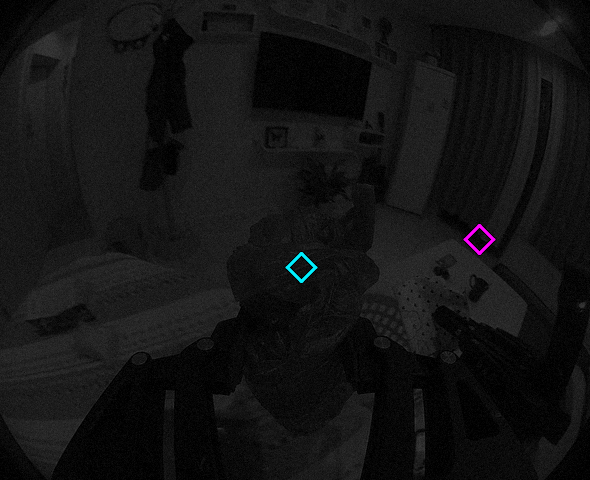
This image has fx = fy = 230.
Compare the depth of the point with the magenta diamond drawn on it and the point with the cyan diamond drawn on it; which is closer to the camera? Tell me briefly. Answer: The point with the cyan diamond drawn on it is nearer.
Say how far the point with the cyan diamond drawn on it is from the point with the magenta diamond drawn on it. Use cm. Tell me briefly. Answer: Just about 291.0 cm.
